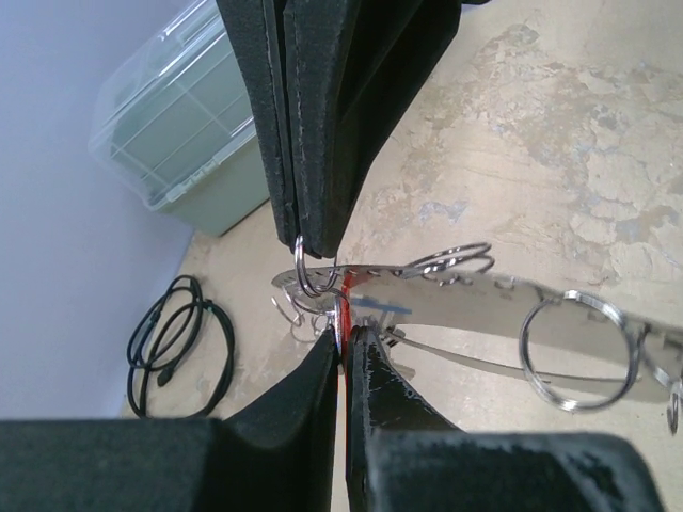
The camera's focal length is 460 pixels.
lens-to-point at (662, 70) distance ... 0.421 meters.
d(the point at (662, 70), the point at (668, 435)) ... 0.343 meters.
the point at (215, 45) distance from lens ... 0.523 meters.
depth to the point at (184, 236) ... 0.790 meters.
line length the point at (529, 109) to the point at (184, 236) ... 0.572 meters.
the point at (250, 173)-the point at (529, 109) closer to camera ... The point at (529, 109).
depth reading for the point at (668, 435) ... 0.285 meters.
